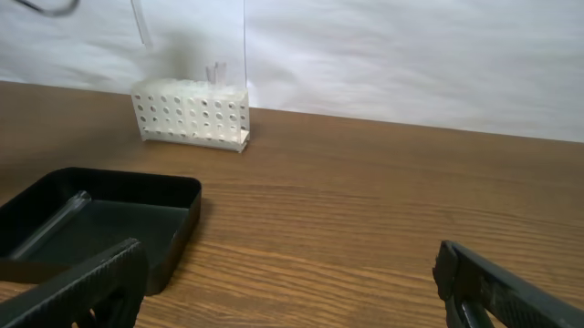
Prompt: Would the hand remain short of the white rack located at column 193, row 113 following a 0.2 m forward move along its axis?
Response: Yes

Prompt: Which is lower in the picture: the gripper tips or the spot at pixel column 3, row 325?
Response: In the picture, the spot at pixel column 3, row 325 appears lower than the gripper tips.

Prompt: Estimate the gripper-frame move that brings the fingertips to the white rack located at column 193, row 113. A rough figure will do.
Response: It's 16 cm left, 8 cm down and 38 cm forward.

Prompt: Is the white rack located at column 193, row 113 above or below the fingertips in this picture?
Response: In the picture, the white rack located at column 193, row 113 is above the fingertips.

